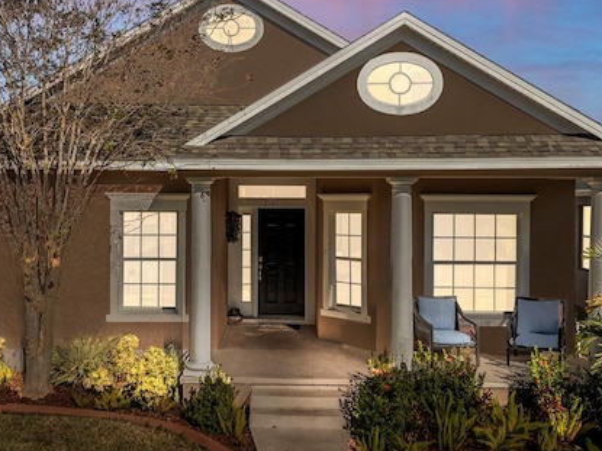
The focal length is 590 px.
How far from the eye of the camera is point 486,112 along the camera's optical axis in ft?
31.5

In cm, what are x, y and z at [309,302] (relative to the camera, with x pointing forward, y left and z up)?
(1199, -16, -155)

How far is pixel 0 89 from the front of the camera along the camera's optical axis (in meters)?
7.97

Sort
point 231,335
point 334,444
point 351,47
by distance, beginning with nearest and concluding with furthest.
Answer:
point 334,444
point 351,47
point 231,335

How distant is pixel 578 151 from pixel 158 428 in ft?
23.3

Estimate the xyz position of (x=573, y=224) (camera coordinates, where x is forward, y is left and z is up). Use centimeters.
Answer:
(1055, -467, 3)

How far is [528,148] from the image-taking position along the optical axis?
9.07 meters

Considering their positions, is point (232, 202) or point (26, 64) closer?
point (26, 64)

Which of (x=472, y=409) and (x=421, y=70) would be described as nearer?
(x=472, y=409)

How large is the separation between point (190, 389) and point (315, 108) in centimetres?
472

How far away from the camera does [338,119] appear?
31.1 ft

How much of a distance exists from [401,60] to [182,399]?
616 centimetres

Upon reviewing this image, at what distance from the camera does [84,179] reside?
859cm

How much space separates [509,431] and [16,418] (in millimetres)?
6228

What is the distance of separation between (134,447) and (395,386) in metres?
3.22

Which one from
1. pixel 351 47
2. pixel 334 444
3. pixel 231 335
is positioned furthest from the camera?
pixel 231 335

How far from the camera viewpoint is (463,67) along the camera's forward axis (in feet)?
31.2

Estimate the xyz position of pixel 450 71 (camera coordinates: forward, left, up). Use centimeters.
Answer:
(954, -235, 244)

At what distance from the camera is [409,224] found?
9000 mm

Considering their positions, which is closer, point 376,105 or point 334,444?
point 334,444

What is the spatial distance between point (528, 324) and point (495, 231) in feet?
5.57

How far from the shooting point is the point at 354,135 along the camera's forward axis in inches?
372

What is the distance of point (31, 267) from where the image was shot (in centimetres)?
817
